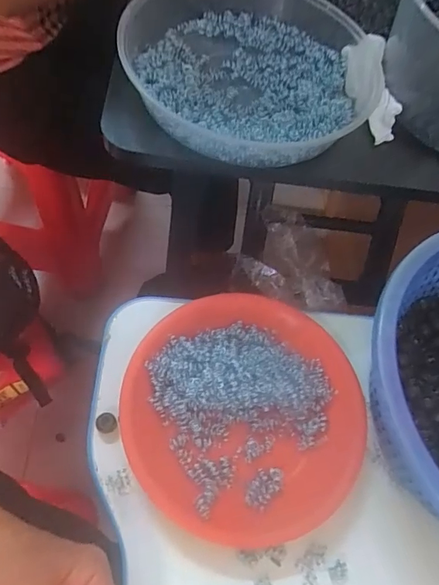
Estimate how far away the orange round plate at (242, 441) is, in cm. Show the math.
Edges: (238, 292), (238, 549)
Real span ≈ 21.3 cm
Span in pixels = 549 − 292 = 257 px
Focal length ≈ 450 px
Depth = focal length × real span / span in pixels = 450 × 21.3 / 257 = 37.3 cm
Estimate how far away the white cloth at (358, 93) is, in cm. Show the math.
Edges: (361, 40), (387, 142)
Real span ≈ 10.0 cm
Span in pixels = √((387 − 361)² + (142 − 40)²) = 105 px
Depth = focal length × real span / span in pixels = 450 × 10.0 / 105 = 42.9 cm
